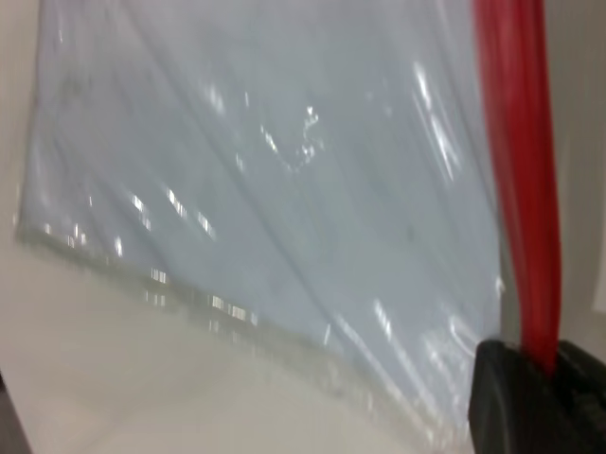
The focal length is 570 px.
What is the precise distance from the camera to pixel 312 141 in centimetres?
18.8

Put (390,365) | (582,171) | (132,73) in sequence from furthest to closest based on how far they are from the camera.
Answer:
(132,73)
(390,365)
(582,171)

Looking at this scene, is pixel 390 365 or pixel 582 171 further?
pixel 390 365

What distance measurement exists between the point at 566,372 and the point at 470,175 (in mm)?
68

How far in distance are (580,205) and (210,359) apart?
13.6 cm

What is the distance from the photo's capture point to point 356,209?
0.183 m

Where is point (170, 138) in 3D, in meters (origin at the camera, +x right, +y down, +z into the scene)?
(-0.048, -0.036, 0.220)

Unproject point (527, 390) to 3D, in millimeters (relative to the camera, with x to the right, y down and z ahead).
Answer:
(42, 29, 105)

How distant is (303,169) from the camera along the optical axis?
191 millimetres

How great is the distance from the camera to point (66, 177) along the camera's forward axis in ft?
0.826

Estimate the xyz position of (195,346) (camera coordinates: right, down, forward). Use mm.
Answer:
(-39, 44, 219)

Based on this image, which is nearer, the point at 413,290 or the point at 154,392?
the point at 413,290

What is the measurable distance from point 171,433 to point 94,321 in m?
0.058

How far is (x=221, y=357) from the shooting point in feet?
0.699

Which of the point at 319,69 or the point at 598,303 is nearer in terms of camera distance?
the point at 598,303

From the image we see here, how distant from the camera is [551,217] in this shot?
0.151m

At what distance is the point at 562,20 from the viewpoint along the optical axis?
148 millimetres

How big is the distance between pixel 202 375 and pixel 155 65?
11.9 cm

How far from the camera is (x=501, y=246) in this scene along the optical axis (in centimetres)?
16.0

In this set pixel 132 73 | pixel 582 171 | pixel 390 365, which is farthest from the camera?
pixel 132 73

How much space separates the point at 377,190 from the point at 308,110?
0.117ft

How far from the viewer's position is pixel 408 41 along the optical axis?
17.0 cm

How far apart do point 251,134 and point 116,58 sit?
7.3 cm
